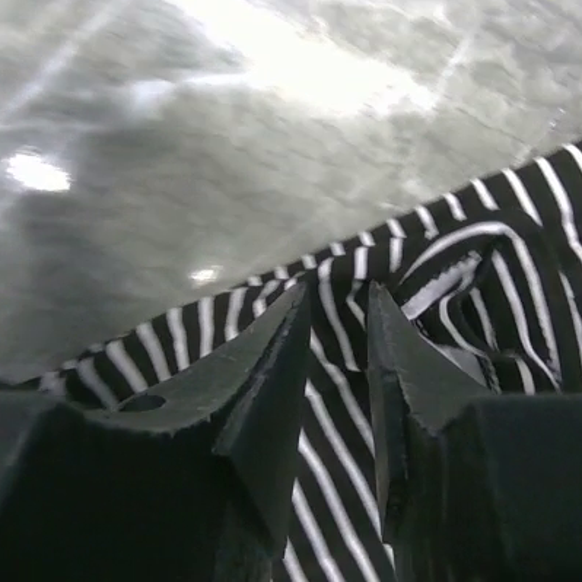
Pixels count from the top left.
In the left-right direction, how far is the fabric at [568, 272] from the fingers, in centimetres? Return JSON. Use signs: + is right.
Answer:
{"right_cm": 7.1}
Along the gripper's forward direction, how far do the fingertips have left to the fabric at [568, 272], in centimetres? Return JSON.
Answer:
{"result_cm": 2.4}
